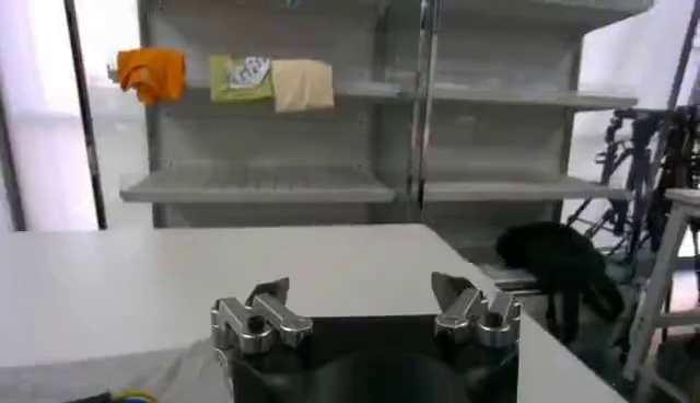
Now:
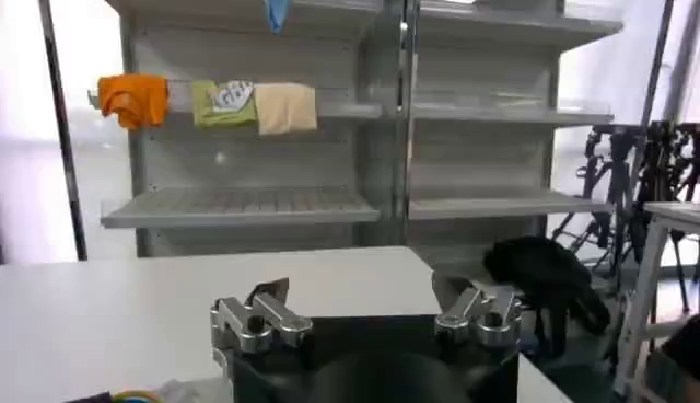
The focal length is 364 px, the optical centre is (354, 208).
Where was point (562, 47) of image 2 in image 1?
[587, 27]
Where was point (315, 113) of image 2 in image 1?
[332, 91]
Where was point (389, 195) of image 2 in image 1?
[404, 176]
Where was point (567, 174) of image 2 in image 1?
[585, 159]
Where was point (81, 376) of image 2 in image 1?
[113, 335]
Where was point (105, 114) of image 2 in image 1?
[124, 88]
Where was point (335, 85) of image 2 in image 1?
[351, 63]
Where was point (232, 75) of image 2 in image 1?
[247, 50]
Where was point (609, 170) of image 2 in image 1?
[630, 156]
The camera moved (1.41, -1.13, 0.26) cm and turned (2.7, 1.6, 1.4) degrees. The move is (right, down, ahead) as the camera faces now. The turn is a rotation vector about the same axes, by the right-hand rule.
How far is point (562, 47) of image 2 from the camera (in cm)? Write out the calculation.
Match in image 1: (587, 27)
Lens distortion: small
Without the rotation = (587, 27) rotated by (-2.7, -1.6, -1.4) degrees = (564, 45)
Shift in x = 564 - 562 = 2 px, too small to triangulate
Estimated depth ~ 165.5 cm
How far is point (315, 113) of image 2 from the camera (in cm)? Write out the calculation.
Match in image 1: (332, 91)
Lens distortion: small
Without the rotation = (332, 91) rotated by (-2.7, -1.6, -1.4) degrees = (320, 110)
Shift in x = 320 - 315 = 5 px, too small to triangulate
Estimated depth ~ 118.1 cm
